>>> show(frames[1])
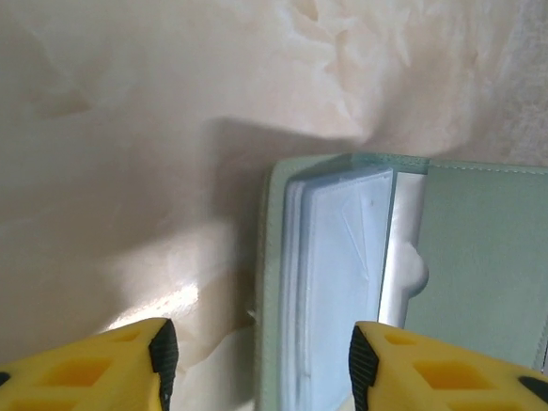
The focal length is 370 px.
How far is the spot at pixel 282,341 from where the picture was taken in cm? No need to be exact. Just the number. 12
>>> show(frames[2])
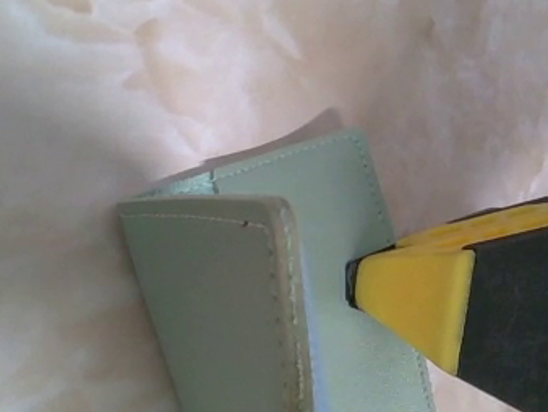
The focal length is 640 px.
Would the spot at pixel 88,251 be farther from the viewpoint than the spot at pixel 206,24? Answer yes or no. no
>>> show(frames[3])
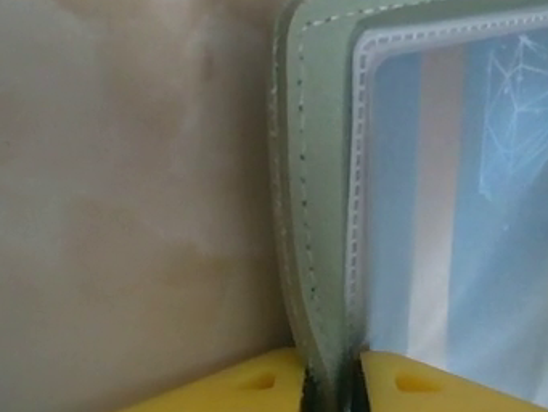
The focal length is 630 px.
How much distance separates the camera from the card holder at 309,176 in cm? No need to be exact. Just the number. 8
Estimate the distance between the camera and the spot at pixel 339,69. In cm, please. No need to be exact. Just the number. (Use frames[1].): 14
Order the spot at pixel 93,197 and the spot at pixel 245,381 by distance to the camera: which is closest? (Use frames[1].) spot at pixel 93,197
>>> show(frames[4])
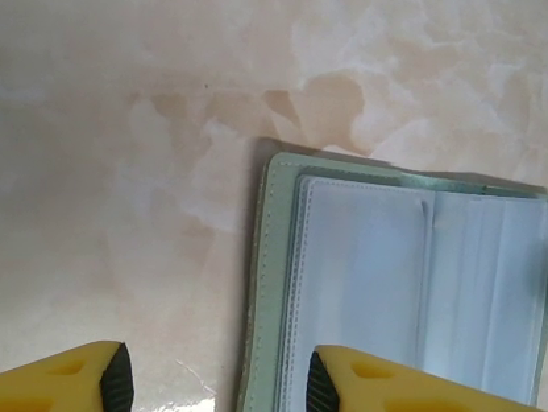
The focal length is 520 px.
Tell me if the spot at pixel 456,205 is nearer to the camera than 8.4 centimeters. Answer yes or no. no
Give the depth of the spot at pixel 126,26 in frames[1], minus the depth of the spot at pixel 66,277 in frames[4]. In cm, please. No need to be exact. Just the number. -4
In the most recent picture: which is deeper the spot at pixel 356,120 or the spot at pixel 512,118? spot at pixel 512,118
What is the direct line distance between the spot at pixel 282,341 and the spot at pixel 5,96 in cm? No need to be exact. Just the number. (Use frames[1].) 10
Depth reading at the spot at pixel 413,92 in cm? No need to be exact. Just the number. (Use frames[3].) 9
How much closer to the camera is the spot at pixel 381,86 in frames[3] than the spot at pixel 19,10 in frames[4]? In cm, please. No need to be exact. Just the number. 3
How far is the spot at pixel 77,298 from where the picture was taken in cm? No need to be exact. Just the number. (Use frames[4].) 13
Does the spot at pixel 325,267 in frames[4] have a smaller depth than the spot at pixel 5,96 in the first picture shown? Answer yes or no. no
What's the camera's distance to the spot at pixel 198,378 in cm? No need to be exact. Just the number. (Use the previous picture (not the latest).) 9
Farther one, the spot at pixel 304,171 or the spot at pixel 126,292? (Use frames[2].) spot at pixel 304,171
